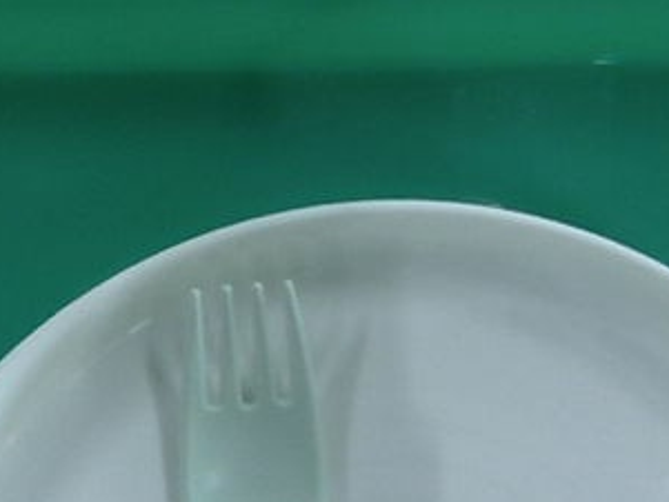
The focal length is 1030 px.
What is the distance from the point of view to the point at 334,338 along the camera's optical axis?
0.608ft

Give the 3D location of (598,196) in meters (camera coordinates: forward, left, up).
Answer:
(0.191, -0.049, 0.010)

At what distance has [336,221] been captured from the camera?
0.17 meters

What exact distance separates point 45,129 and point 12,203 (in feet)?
0.05

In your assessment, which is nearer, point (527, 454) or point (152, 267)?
point (152, 267)

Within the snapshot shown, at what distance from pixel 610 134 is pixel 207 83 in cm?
7.4

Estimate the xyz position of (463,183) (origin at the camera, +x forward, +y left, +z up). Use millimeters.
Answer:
(189, -24, 12)

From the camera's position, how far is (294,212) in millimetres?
172

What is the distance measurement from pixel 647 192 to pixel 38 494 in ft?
0.40

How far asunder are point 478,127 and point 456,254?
0.082 feet

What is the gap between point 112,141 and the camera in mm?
184

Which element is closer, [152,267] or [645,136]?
[152,267]

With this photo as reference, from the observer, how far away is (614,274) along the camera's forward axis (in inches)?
7.04

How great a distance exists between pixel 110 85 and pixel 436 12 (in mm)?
60

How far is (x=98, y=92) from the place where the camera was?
0.600 ft

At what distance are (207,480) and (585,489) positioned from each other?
6.9 cm

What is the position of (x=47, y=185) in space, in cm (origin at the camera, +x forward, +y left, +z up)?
(18.5, 5.2, 1.2)

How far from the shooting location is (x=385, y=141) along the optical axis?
18.8 centimetres

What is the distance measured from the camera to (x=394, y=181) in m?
0.19

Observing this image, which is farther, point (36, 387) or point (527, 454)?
point (527, 454)

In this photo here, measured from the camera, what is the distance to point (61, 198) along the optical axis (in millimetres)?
185
